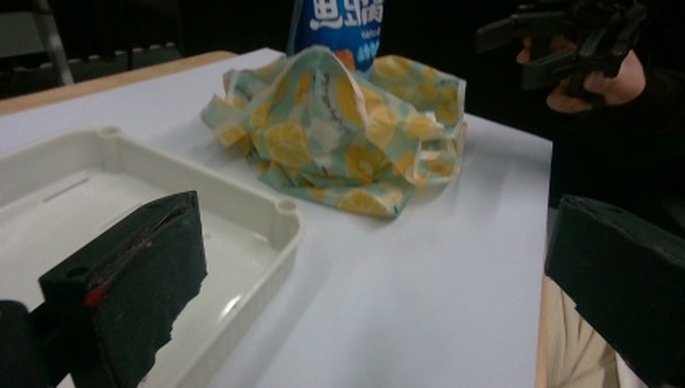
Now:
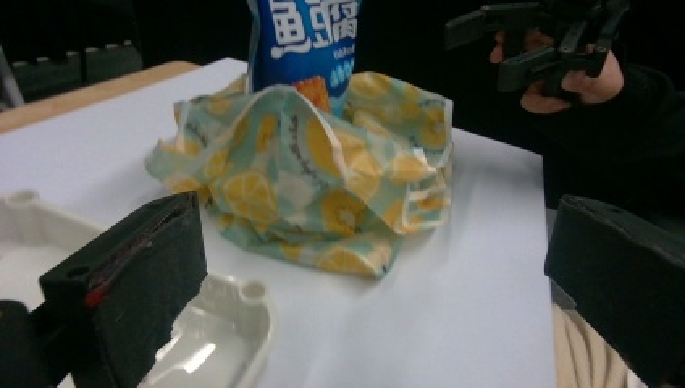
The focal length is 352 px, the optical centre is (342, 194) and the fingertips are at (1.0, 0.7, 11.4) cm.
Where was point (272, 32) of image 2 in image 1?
[311, 7]
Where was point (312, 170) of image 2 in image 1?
[339, 118]
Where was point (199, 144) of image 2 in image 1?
[245, 101]
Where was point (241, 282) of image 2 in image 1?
[277, 199]
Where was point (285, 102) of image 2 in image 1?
[319, 61]
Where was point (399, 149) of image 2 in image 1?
[414, 110]
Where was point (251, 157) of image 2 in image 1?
[288, 110]
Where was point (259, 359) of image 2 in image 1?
[287, 253]
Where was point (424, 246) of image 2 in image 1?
[432, 201]
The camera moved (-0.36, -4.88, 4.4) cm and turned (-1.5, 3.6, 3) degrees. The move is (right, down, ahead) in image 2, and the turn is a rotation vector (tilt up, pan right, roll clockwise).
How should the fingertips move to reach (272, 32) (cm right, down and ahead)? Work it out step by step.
Match in image 1: (311, 7)
Lens distortion: small
Without the rotation = (311, 7) rotated by (1.5, -3.6, -3) degrees = (278, -4)
Shift in y = -4 - 32 = -36 px
Pixels from centre = -4 - 194 = -198 px
Depth = (focal length * move down - pixels from centre * move ahead) / shift = (352 * (-4.88) - (-198) * 4.4) / (-36) = (-1717.76 - (-871.2)) / (-36) = -846.56 / (-36) = 23.5 cm
Right of the camera = (x - centre x) * depth / focal length = (272 - 342) * 23.5 / 352 = -4.7 cm
Down from the camera = (y - centre y) * depth / focal length = (32 - 194) * 23.5 / 352 = -10.8 cm
Offset = (right, down, depth) - fingertips = (-4.7, -10.8, 23.5) - (1.0, 0.7, 11.4) = (-5.7, -11.5, 12.1) cm
Would the fingertips close on that exact spot? no
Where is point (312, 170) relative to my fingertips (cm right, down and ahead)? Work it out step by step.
Match in image 1: (339, 118)
Lens distortion: small
Without the rotation = (339, 118) rotated by (1.5, -3.6, -3) degrees = (313, 109)
Shift in y = 109 - 170 = -61 px
Pixels from centre = 109 - 194 = -85 px
Depth = (focal length * move down - pixels from centre * move ahead) / shift = (352 * (-4.88) - (-85) * 4.4) / (-61) = (-1717.76 - (-374)) / (-61) = -1343.76 / (-61) = 22.0 cm
Right of the camera = (x - centre x) * depth / focal length = (312 - 342) * 22.0 / 352 = -1.9 cm
Down from the camera = (y - centre y) * depth / focal length = (170 - 194) * 22.0 / 352 = -1.5 cm
Offset = (right, down, depth) - fingertips = (-1.9, -1.5, 22.0) - (1.0, 0.7, 11.4) = (-2.9, -2.2, 10.6) cm
Would the fingertips close on that exact spot? no
